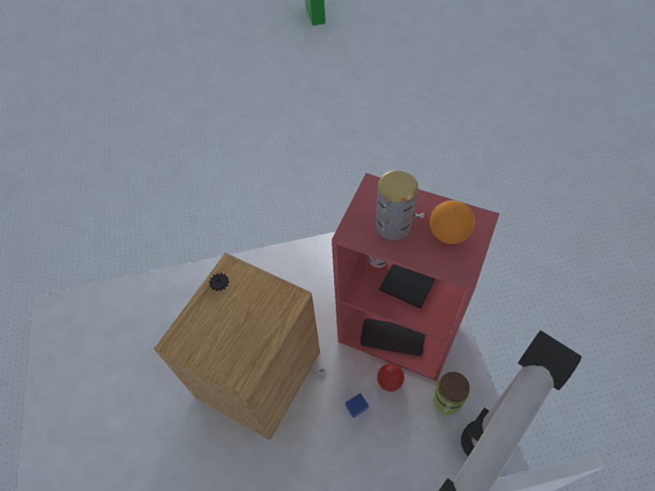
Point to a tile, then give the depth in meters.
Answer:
(407, 285), 1.154 meters

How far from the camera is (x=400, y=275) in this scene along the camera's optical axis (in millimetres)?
1168

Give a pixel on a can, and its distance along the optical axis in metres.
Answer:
[395,204], 0.855 metres

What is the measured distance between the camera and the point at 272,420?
1177 millimetres

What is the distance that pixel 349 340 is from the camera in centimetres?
135.0

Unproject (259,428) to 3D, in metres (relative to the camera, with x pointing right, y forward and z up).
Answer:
(-0.149, 1.159, -0.404)

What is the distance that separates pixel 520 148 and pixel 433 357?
1744mm

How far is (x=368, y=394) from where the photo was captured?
1.281 meters

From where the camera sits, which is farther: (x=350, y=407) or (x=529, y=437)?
(x=529, y=437)

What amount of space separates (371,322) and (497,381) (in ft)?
3.075

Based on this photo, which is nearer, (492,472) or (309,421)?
(492,472)

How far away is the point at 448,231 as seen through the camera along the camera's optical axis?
890 millimetres

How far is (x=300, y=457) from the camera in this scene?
1209mm

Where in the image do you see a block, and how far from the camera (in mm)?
[356,405], 1242 mm

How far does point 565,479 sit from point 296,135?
222.2cm

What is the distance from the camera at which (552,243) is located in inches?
93.69

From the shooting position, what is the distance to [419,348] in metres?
1.322

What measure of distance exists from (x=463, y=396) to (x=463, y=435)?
4.14 inches

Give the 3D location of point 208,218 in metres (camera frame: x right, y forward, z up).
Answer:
(-0.576, 2.535, 0.129)

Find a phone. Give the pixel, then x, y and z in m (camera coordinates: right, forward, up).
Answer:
(391, 337), at (0.164, 1.340, -0.235)

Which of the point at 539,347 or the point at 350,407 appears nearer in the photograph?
the point at 539,347
